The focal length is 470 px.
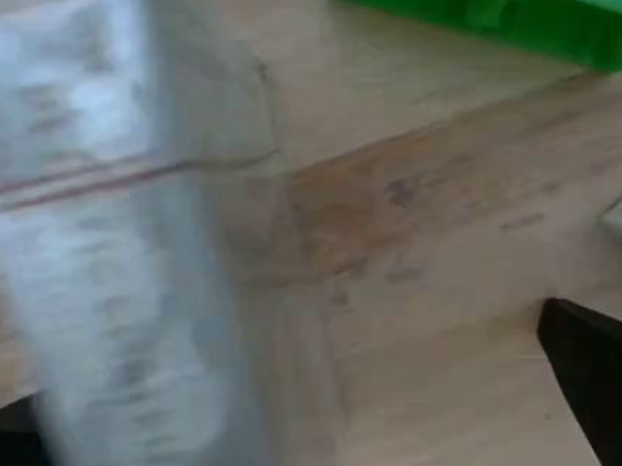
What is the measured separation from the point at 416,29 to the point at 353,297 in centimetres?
5.8

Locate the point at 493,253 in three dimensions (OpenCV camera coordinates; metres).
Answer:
(0.040, 0.005, 0.100)

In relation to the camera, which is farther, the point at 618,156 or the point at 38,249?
the point at 618,156

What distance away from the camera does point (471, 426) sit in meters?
0.109

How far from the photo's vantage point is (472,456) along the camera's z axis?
111 millimetres

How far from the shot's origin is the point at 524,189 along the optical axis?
0.097m

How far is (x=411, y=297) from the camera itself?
0.340ft

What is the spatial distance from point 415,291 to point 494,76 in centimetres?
4.8

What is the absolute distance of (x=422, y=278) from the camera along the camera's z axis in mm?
102

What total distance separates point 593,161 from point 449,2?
0.148ft

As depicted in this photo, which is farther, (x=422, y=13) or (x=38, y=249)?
(x=422, y=13)

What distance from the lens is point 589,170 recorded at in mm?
95

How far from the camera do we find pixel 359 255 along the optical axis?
102mm

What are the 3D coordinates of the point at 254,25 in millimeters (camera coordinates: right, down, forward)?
(-11, -42, 94)

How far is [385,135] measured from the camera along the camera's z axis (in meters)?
0.097

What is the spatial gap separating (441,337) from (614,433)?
0.038m

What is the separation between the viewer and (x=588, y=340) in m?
0.086

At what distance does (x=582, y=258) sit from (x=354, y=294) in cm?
5.1

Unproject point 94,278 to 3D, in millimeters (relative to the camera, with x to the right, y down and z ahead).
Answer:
(-23, 5, 51)

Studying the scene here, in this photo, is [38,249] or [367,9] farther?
[367,9]

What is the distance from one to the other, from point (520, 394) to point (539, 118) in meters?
0.064
